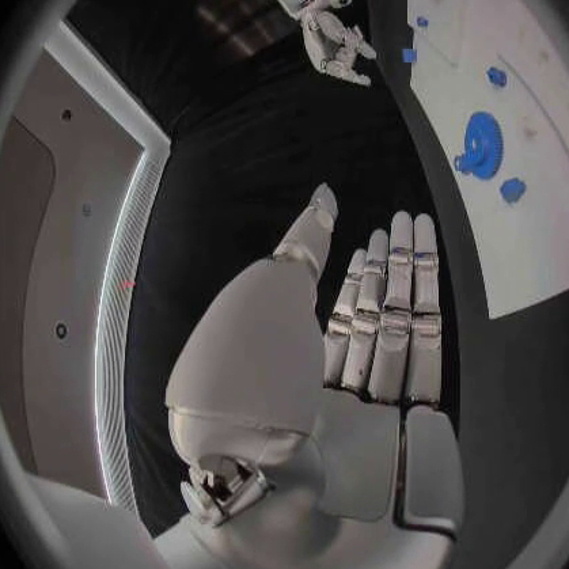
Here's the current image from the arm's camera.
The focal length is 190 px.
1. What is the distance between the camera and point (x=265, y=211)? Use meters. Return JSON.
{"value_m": 0.773}
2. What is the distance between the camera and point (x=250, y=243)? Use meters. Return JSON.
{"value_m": 0.765}
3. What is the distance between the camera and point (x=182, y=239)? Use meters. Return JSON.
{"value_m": 0.975}
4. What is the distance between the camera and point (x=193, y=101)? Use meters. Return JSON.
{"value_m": 1.272}
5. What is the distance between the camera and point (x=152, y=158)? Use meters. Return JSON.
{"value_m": 1.328}
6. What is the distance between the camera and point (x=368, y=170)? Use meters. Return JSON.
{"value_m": 0.619}
